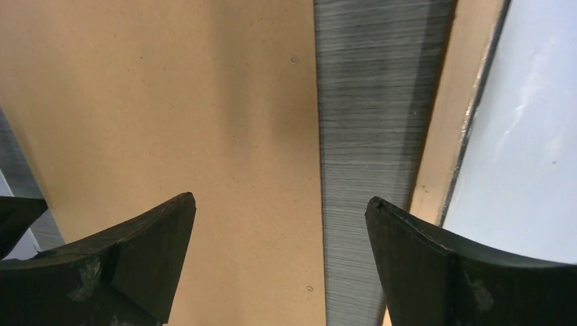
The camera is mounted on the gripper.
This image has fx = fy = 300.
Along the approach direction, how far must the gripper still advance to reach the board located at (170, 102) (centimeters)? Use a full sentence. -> In the pointing direction, the distance still to close between the jaws and the board located at (170, 102) is 8.9 cm.
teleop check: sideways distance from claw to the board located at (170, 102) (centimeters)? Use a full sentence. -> The sideways correction needed to align the end effector with the board located at (170, 102) is 7.9 cm to the left.
